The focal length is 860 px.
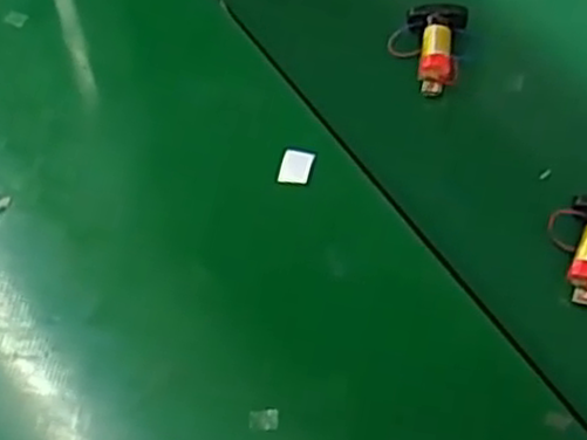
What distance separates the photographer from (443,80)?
1.509ft

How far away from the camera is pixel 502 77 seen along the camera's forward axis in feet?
1.533

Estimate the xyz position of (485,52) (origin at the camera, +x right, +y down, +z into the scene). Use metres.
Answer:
(0.107, -0.094, 0.479)

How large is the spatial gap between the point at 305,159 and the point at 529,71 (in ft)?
0.435

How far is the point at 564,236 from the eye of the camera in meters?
0.406

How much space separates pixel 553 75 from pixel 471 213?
0.091m

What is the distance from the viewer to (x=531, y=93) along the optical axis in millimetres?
458

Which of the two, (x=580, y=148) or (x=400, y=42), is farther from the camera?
(x=400, y=42)

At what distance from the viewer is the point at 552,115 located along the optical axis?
44.7cm

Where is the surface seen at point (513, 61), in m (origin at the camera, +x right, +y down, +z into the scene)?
(0.121, -0.087, 0.471)

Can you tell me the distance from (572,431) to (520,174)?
13.7cm

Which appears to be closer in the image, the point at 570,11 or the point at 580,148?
the point at 580,148

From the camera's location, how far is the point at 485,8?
1.631ft

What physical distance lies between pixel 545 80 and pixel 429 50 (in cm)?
6.4

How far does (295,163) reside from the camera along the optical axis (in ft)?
1.460

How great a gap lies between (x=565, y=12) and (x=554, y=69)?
0.148ft

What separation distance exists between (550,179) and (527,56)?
80mm

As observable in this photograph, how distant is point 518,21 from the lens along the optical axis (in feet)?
1.604

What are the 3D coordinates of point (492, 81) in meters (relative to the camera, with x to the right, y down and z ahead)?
(0.109, -0.076, 0.467)

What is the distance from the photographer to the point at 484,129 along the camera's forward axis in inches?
17.98

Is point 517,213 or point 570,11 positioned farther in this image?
point 570,11
